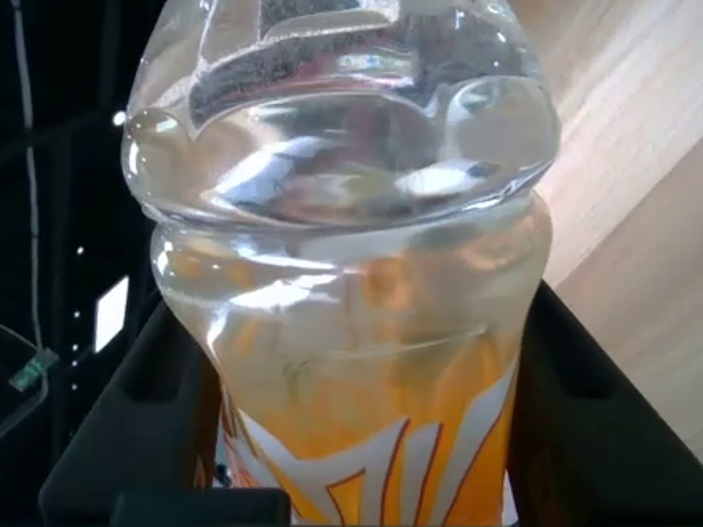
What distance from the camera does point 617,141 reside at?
1.363 ft

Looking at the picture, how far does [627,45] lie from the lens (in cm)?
37.8

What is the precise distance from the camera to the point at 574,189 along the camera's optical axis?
1.467ft

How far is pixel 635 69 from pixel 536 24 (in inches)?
3.00

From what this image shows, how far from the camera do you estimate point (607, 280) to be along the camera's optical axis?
42.2 cm

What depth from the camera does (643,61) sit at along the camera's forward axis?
380 millimetres

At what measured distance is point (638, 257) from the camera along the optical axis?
1.314 feet

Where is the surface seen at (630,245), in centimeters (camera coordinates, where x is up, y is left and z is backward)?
(1.4, -21.3, -41.7)

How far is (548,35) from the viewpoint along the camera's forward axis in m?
0.388

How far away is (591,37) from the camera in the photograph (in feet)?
1.248

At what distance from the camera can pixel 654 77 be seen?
384 millimetres

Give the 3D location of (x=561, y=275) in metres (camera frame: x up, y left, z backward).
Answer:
(-0.011, -0.188, -0.485)

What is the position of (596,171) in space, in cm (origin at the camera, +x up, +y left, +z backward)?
(7.3, -19.5, -43.4)
